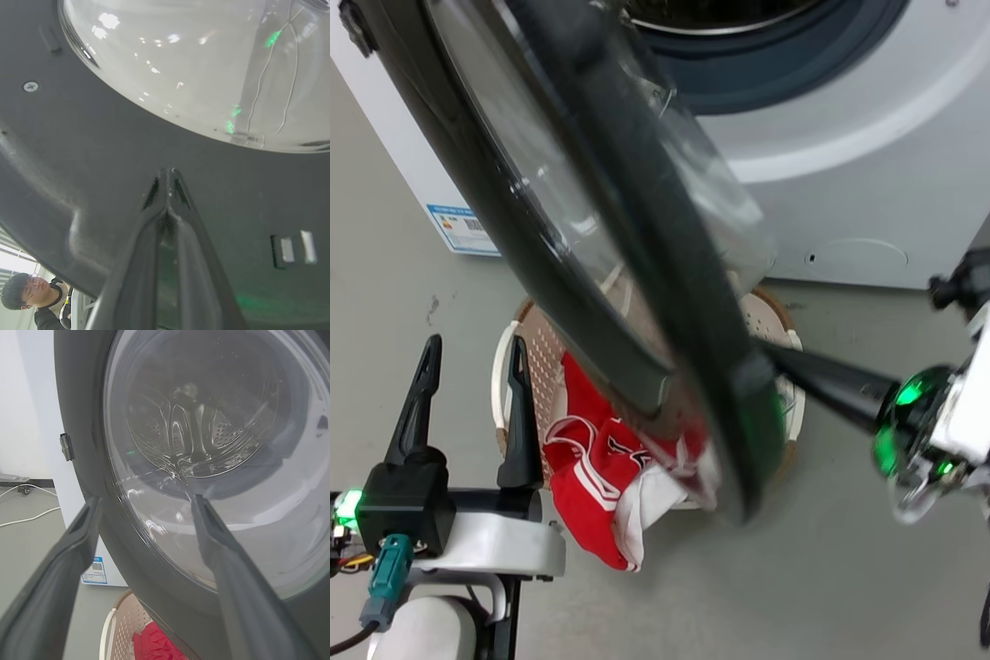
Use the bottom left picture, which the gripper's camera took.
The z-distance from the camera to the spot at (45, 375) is 13 inches.
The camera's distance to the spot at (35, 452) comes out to 42 inches.
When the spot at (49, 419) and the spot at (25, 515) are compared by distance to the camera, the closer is the spot at (49, 419).
